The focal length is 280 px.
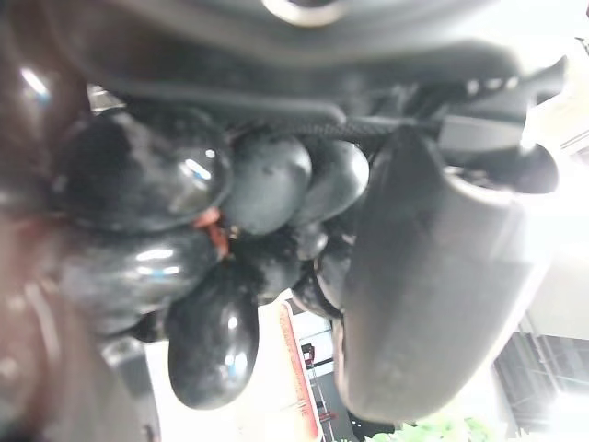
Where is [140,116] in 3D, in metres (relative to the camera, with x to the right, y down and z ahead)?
(-0.033, -0.023, 0.055)

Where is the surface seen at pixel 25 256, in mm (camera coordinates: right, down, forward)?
(-55, 5, 54)

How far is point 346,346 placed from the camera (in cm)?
8.3

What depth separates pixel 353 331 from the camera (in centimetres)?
7.9

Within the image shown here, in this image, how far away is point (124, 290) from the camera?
62 millimetres

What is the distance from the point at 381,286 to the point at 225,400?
0.180ft

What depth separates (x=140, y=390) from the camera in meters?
0.075

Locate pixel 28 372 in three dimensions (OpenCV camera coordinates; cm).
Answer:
(-5.4, 2.7, 5.3)

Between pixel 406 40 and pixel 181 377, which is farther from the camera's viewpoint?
pixel 181 377

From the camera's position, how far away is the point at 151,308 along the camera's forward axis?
0.069 meters

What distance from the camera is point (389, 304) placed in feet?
0.214

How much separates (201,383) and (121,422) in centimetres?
2.0

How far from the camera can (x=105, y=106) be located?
6.9cm

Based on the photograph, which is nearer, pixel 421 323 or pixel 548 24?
pixel 548 24

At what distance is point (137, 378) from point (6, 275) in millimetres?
40

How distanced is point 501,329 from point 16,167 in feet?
0.338

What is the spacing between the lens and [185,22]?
0.043 m

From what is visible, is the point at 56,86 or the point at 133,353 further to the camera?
the point at 133,353

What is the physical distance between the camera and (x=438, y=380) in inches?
2.75

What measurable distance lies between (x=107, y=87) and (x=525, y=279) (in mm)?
88

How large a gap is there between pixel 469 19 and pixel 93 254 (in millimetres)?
80
